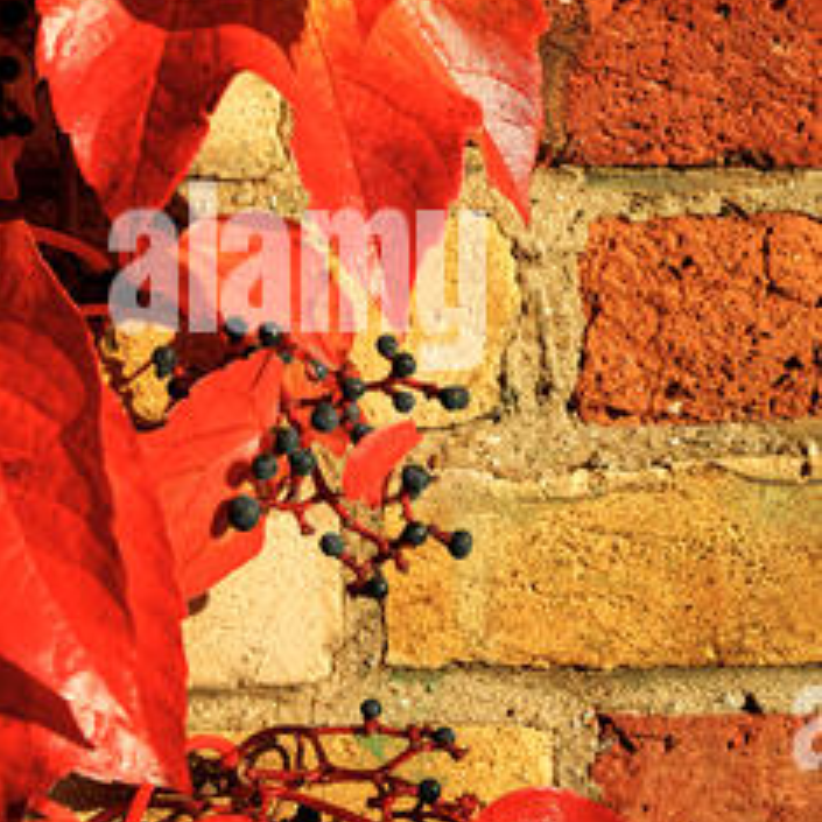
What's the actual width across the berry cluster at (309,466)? Approx. 10.3 centimetres.
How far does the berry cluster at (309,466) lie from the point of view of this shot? Approx. 56.3 centimetres.
